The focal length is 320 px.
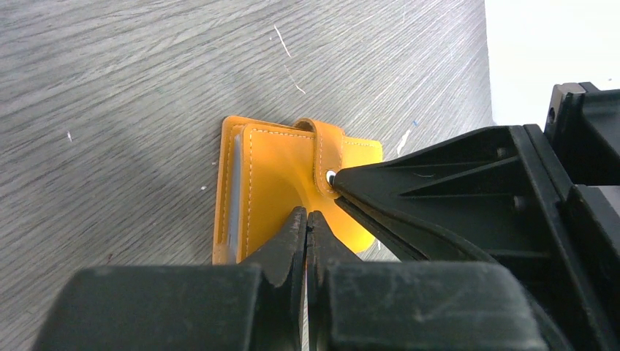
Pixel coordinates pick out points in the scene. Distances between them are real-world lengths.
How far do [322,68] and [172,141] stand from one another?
10.1cm

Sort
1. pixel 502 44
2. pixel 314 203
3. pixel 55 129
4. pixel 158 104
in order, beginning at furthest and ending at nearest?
pixel 502 44, pixel 314 203, pixel 158 104, pixel 55 129

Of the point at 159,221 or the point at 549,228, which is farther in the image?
the point at 159,221

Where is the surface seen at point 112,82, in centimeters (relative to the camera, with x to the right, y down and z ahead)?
(-6.8, -3.3, 10.8)

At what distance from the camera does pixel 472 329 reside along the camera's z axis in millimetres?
29

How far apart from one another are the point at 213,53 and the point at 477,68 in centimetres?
39.3

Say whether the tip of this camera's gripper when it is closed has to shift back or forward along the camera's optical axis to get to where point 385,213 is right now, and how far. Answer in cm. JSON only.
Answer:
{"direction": "back", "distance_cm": 2.4}

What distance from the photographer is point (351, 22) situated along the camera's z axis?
0.205 m

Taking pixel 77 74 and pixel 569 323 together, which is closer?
pixel 569 323

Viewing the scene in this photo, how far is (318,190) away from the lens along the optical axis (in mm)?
156

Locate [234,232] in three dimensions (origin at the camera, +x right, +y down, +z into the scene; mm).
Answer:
(-32, 23, 135)

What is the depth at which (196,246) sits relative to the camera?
0.449 feet

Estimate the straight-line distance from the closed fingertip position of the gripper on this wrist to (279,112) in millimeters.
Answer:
56

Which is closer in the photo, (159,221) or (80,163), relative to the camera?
(80,163)

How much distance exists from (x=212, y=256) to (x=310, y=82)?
0.107 meters

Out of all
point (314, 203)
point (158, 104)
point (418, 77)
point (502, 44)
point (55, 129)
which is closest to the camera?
point (55, 129)

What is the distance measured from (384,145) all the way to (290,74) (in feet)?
0.357

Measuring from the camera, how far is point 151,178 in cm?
12.1

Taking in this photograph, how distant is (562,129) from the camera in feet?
0.351

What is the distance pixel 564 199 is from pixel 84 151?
0.482ft

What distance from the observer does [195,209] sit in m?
0.135

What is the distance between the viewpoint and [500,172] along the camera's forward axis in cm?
11.3

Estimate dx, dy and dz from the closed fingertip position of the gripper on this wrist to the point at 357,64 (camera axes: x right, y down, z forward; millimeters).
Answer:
(35, -94, 65)

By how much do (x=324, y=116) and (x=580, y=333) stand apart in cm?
15.3

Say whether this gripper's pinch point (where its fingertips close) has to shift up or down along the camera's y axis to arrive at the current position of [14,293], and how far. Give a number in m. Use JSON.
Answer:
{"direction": "down", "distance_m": 0.017}

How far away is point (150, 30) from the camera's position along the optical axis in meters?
0.116

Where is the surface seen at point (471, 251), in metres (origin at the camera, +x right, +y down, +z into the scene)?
(0.045, 0.020, 0.088)
